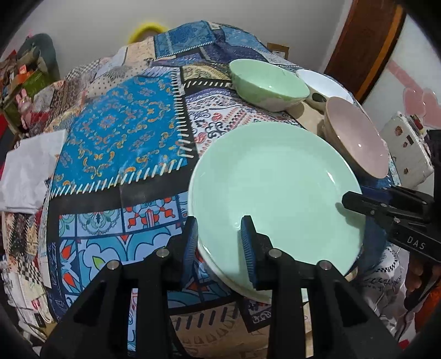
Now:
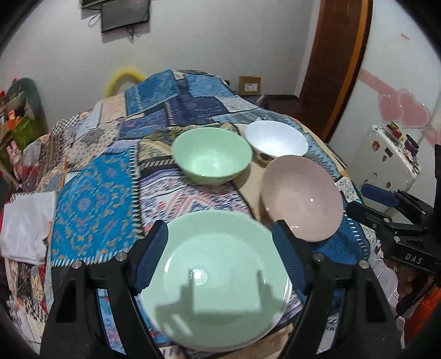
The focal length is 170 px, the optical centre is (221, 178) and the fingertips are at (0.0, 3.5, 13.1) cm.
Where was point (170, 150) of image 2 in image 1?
[220, 74]
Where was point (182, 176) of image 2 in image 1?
[234, 97]
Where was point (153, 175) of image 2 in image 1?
[202, 92]
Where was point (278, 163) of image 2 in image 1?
[334, 102]
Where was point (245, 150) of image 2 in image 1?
[301, 84]
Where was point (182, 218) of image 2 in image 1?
[248, 127]
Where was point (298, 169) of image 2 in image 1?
[349, 114]
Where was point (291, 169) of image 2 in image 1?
[343, 112]
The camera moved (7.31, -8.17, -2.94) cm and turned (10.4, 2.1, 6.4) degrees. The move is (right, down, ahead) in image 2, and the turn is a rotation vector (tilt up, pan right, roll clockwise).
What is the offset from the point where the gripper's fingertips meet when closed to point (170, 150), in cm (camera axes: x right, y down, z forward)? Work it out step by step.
Same point in image 1: (220, 74)
Lens distortion: too large to triangulate
Estimated depth ≈ 34.0 cm
Right of the camera ≈ -10.5 cm
Down from the camera ≈ -6.0 cm
Offset = (right, down, depth) - fingertips = (-10.5, -6.0, 34.0) - (0.0, 3.5, 13.1) = (-10.5, -9.5, 20.9) cm
Between the fingers? no
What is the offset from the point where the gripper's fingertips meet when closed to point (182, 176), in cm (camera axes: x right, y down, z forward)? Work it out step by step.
Same point in image 1: (234, 97)
Lens distortion: too large to triangulate
Estimated depth ≈ 30.9 cm
Right of the camera ≈ -7.3 cm
Down from the camera ≈ -0.5 cm
Offset = (right, down, depth) - fingertips = (-7.3, -0.5, 30.9) - (0.0, 3.5, 13.1) = (-7.3, -4.0, 17.8) cm
Between the fingers? no
